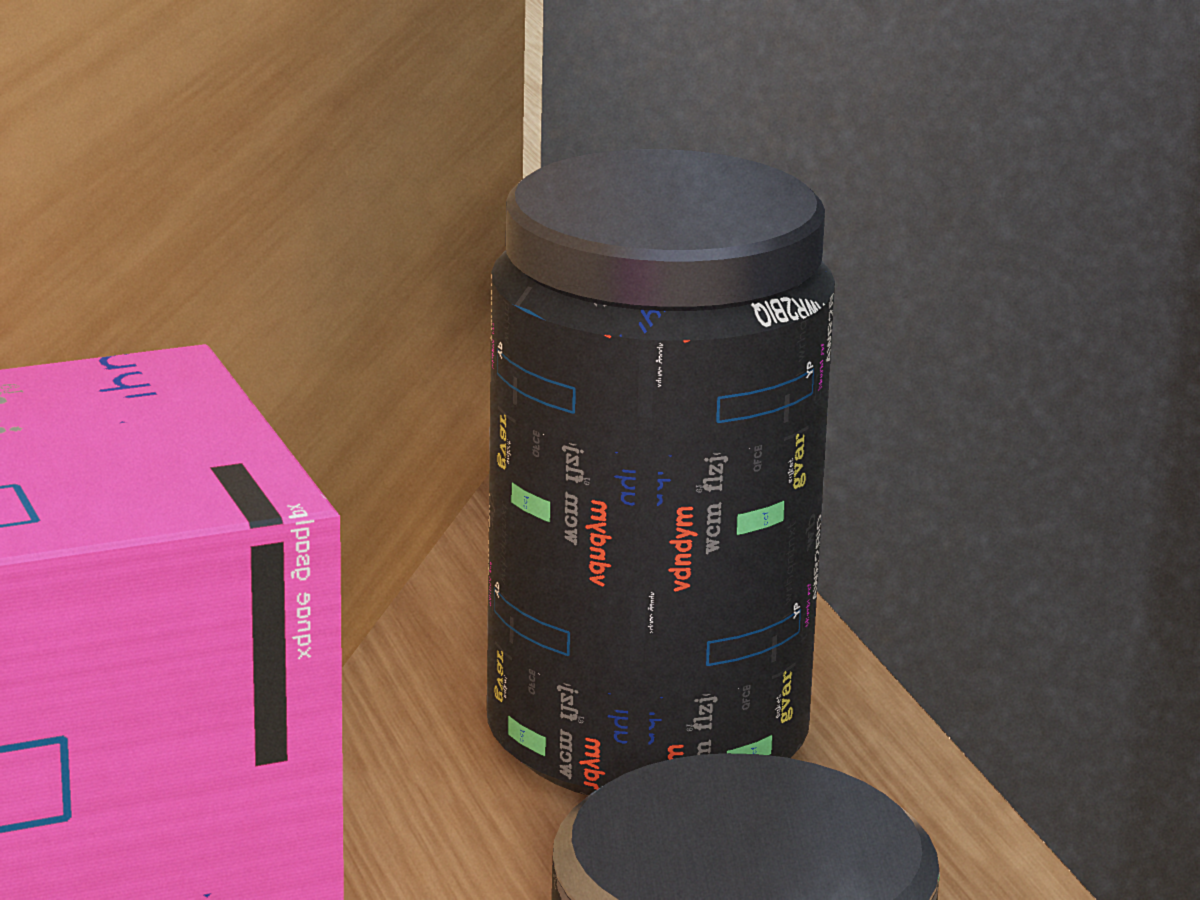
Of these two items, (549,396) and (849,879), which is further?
(549,396)

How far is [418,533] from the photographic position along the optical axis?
0.90 meters

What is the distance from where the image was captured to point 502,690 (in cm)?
79.5

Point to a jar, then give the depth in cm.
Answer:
[655, 462], 74.5 cm

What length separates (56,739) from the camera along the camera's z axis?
476mm

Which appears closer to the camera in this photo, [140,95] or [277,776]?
[277,776]

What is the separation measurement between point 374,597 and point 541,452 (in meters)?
0.13

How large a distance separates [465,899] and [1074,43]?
0.32 m

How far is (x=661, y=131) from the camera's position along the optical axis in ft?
4.07

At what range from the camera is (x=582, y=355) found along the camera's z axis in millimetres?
739

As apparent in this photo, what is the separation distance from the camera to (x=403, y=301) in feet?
2.82

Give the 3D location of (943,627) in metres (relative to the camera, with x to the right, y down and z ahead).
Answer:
(0.111, 0.057, 1.041)

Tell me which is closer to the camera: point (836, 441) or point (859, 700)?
point (859, 700)

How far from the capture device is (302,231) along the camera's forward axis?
0.78 m

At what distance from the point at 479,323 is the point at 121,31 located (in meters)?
0.29

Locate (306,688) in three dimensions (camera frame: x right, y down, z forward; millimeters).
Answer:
(-45, 36, 489)

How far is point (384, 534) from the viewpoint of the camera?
34.31 inches

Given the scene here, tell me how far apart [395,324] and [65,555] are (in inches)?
15.57
